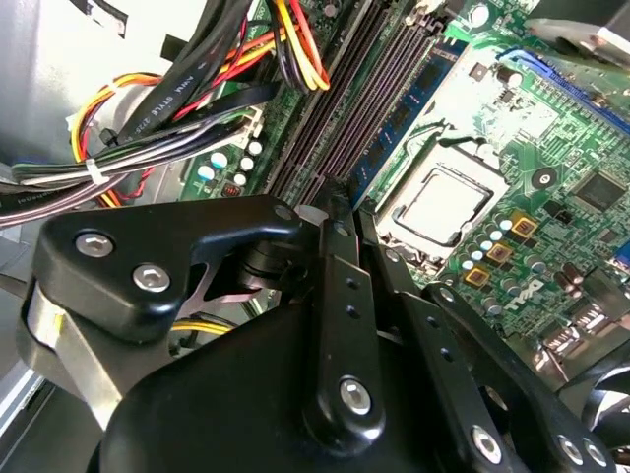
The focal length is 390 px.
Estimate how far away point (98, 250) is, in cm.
7.0
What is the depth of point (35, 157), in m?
0.210
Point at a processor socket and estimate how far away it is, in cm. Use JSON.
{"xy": [449, 187], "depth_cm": 18.8}
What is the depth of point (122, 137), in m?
0.126
